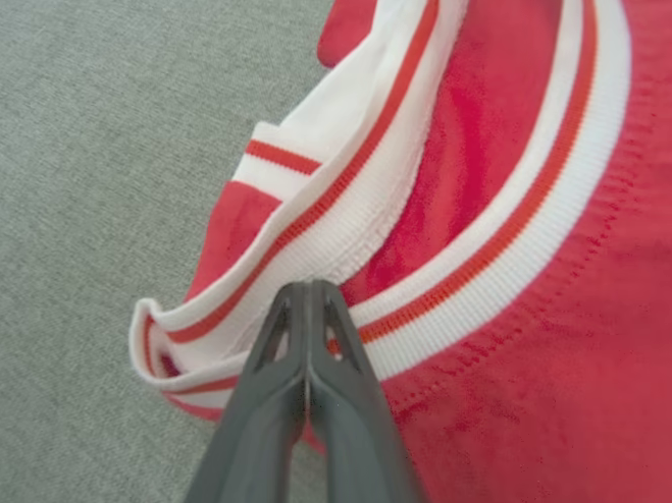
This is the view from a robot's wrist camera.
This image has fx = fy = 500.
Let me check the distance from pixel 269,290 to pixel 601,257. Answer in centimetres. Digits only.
6.8
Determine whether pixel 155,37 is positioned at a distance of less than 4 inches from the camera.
No.
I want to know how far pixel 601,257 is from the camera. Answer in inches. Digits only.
3.9
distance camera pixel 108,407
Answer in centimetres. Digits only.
13.0
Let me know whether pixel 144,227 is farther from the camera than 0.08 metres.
Yes.
